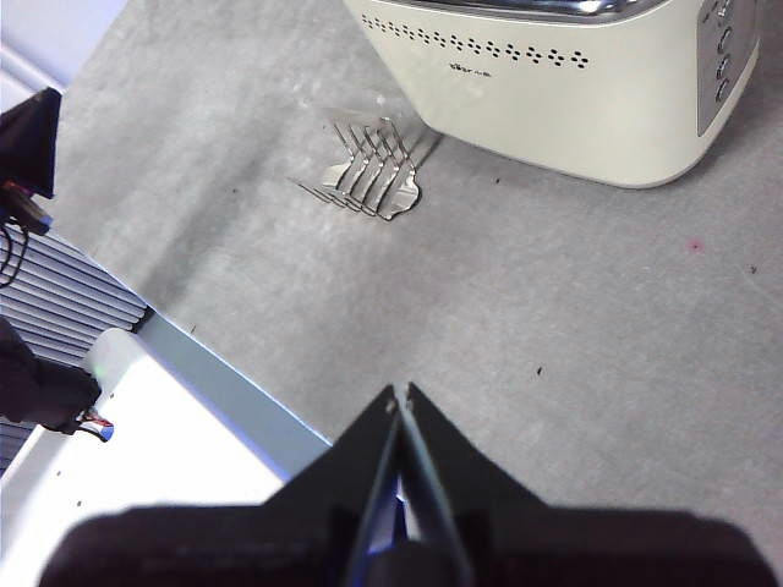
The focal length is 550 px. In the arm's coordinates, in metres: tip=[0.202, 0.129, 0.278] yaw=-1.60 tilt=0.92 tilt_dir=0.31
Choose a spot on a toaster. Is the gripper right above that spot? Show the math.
Toaster: pixel (575, 86)
Going straight down, the gripper lands at: (569, 525)
Error right in the picture ≈ 0.050 m
Error up in the picture ≈ 0.218 m
Picture right, in the arm's axes = (cos(yaw), sin(yaw)) = (cos(-1.60), sin(-1.60)) = (-0.029, -1.000)
Picture up, in the arm's axes = (-sin(yaw), cos(yaw)) = (1.000, -0.029)
Move = error right × picture right + error up × picture up = 0.050 × (-0.029, -1.000) + 0.218 × (1.000, -0.029) = (0.217, -0.056) m
New position = tip + move = (0.202, 0.129) + (0.217, -0.056) = (0.419, 0.073) m
Distance to move = √(0.217² + (-0.056)²) = 0.224 m
Lined up (within 0.02 m)? 0.224 ≥ 0.02, so no
